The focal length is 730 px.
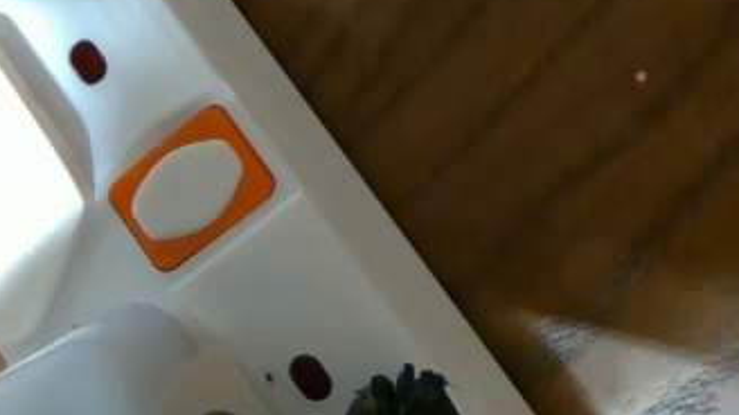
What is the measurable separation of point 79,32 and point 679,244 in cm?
9.1

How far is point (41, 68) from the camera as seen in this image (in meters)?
0.107

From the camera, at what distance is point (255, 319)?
105mm

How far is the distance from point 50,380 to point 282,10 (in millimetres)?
67

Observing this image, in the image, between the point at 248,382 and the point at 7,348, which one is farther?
the point at 7,348

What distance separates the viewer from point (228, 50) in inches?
4.33

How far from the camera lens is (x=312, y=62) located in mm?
119

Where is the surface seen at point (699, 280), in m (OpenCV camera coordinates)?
(0.046, 0.010, 0.102)

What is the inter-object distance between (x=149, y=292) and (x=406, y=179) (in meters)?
0.043

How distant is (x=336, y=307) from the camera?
0.103m

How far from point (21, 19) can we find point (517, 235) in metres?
0.081

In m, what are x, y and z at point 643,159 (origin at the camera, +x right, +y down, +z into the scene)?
(0.038, -0.007, 0.101)

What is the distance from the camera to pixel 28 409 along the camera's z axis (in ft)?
0.276

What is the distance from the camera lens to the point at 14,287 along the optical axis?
119mm

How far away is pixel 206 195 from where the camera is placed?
10.5 cm

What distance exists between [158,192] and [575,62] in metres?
0.062

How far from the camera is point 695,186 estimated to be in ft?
0.326

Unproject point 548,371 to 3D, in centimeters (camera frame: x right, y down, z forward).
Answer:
(2.8, 2.5, 11.4)

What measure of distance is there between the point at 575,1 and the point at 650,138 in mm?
22
